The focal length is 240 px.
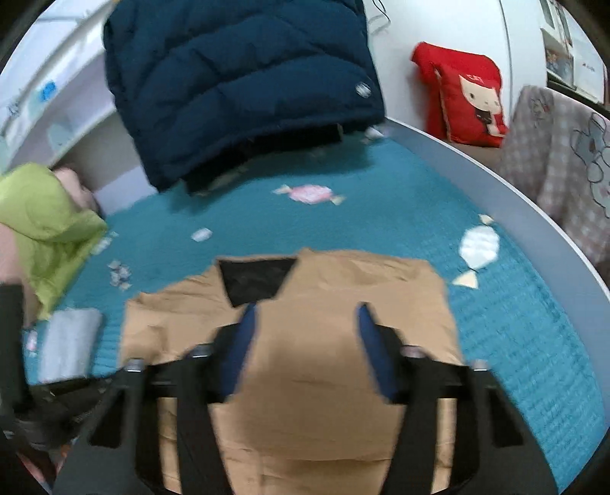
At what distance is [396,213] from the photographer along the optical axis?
40.5 cm

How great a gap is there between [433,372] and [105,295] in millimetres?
629

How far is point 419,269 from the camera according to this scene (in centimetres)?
26.7

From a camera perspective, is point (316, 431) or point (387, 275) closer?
point (316, 431)

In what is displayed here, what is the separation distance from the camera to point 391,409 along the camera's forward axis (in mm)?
163

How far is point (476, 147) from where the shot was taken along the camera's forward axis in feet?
2.030

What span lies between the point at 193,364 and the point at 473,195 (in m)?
0.490

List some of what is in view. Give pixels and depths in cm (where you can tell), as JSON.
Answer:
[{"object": "red cushion", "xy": [464, 95], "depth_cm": 54.3}, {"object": "navy puffer jacket", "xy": [244, 83], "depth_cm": 38.0}, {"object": "checked blanket", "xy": [556, 160]}, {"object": "lime green garment", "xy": [45, 213]}]

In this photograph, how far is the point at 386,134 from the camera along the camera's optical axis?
2.174 ft

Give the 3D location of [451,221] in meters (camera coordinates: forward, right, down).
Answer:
(0.357, 0.260, -0.047)

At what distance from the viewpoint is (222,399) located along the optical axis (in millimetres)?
64

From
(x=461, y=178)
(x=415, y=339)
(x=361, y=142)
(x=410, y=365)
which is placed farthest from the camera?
(x=361, y=142)

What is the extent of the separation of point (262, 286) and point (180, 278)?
0.192 m

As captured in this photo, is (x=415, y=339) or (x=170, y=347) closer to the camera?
(x=415, y=339)

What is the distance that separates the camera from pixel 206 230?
1.626 feet

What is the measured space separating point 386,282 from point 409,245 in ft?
0.358

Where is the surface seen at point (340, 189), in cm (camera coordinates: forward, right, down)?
(50.3, 7.8, -12.7)

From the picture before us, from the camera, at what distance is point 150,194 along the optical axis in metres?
0.794
